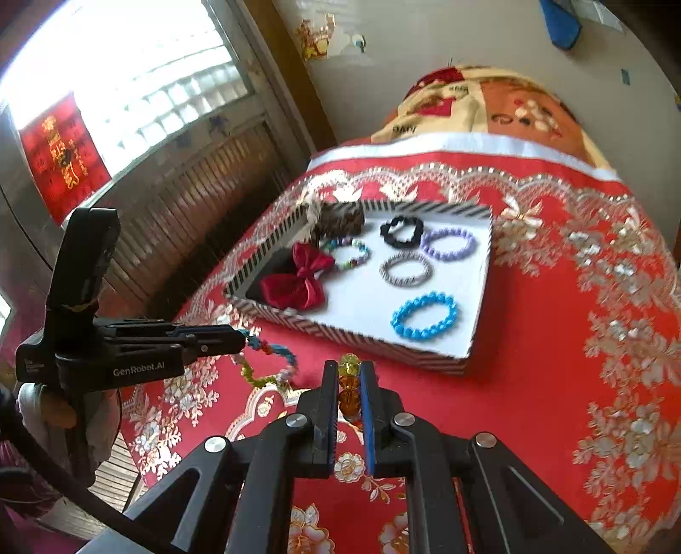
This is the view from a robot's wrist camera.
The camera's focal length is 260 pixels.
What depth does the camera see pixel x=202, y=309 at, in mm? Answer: Roughly 416 mm.
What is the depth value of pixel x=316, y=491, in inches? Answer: Around 7.2 in.
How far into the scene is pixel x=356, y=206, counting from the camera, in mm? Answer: It's about 405 mm away.
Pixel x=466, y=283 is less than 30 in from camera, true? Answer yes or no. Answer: Yes
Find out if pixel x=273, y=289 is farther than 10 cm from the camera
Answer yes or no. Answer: Yes
